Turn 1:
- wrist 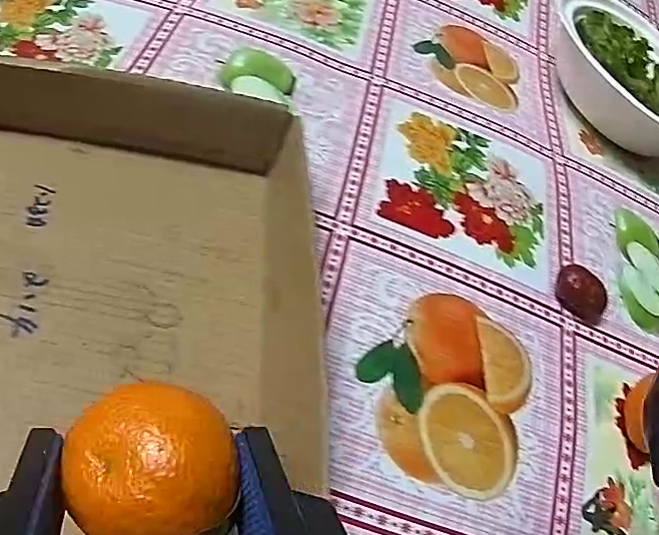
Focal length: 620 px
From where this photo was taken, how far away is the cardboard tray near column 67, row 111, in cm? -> 24.7 cm.
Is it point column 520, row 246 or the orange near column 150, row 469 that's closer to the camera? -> The orange near column 150, row 469.
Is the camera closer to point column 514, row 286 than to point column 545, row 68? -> Yes.
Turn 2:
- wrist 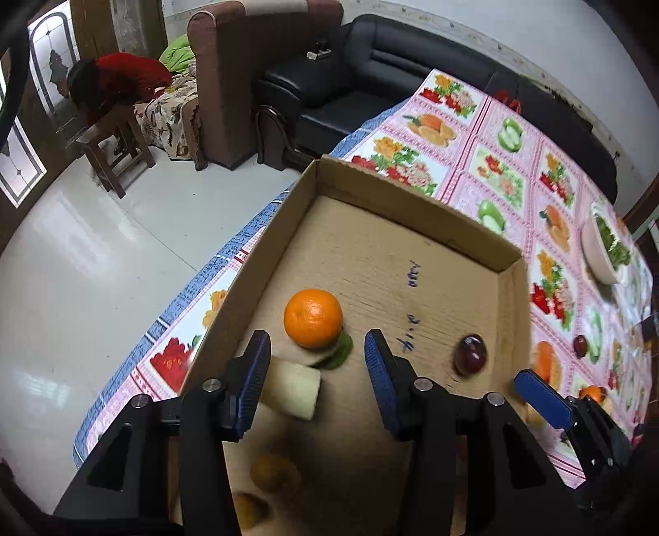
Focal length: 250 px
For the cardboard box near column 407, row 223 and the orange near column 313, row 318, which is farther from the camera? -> The cardboard box.
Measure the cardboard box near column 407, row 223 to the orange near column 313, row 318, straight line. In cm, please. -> 12.7 cm.
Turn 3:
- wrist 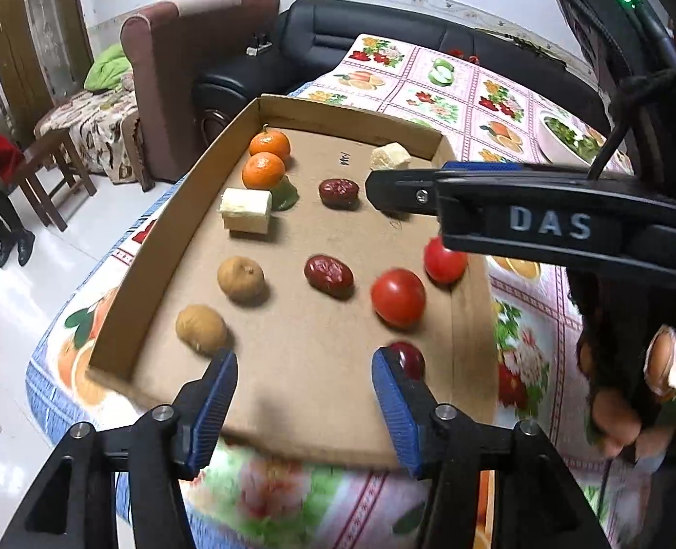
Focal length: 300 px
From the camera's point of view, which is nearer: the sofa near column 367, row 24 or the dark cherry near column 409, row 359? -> The dark cherry.
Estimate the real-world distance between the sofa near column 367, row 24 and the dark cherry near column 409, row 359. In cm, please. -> 160.5 cm.
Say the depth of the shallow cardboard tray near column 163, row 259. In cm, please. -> 17.1 cm.
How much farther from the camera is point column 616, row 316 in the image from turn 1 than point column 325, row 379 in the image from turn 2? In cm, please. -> 16.1 cm.
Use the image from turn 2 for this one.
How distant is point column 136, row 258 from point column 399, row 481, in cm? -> 134.2 cm.
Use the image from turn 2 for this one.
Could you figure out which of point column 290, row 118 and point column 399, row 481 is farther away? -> Point column 290, row 118.
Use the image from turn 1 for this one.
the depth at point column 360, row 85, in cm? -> 35.2 cm.
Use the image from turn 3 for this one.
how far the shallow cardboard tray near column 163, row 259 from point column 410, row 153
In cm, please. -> 26.9 cm.
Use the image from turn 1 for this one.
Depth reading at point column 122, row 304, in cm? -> 21.7 cm.
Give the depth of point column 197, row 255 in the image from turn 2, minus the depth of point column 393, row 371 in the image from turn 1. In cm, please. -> 81.9 cm.
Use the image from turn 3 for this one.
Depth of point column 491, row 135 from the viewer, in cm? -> 38.4 cm.
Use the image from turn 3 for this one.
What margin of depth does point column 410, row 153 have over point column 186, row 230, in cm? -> 11.3 cm.
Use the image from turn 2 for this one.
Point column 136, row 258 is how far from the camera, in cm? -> 103.9 cm.
